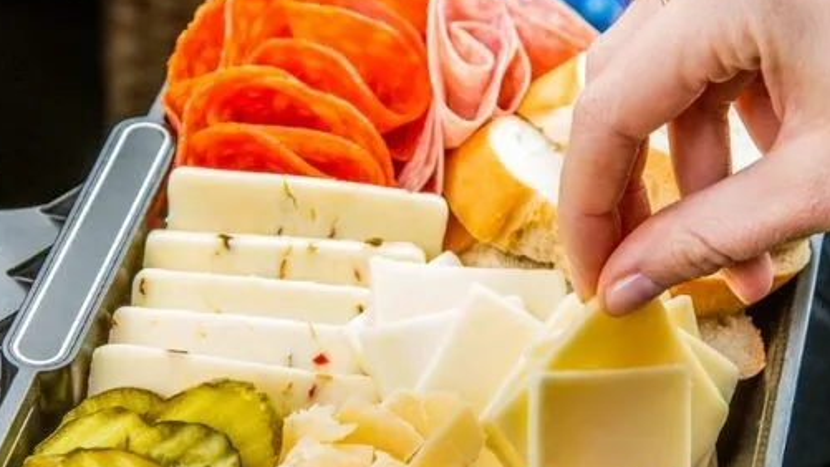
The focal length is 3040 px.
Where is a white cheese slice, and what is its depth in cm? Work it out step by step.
Pixel: (221, 368)
Opposite edges: (90, 363), (376, 391)
Apparent size = √((376 − 90)² + (391 − 363)²) = 287 px
Actual size ≈ 6.8 cm
Distance from the camera = focal length × actual size ÷ apparent size = 3040 × 6.8 ÷ 287 = 72.0 cm
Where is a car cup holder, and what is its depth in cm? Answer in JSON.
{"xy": [10, 360], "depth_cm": 69.1}
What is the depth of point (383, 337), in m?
0.72
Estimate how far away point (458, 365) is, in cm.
72.0
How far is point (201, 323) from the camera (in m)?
0.73
